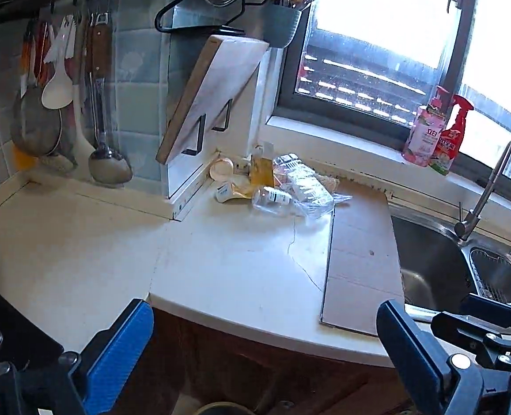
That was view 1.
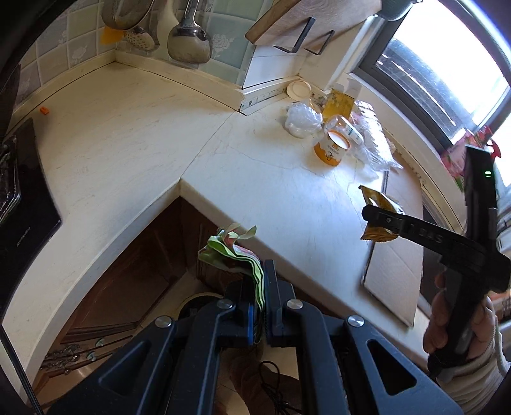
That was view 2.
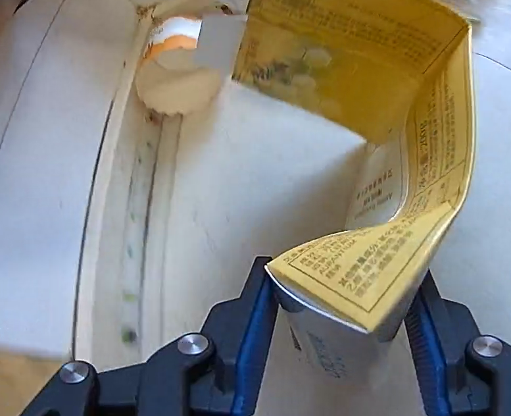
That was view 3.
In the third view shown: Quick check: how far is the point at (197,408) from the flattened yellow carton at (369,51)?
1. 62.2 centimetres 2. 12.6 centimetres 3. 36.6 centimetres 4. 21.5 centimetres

2

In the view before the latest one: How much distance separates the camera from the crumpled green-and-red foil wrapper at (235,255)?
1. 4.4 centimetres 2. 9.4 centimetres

2

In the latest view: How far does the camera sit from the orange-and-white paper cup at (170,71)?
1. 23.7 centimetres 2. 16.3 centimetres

1

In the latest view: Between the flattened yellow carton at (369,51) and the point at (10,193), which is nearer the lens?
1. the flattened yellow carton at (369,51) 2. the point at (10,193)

1

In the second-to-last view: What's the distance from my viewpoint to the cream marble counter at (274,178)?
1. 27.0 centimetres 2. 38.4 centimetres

1

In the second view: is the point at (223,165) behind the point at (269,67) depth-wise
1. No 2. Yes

1

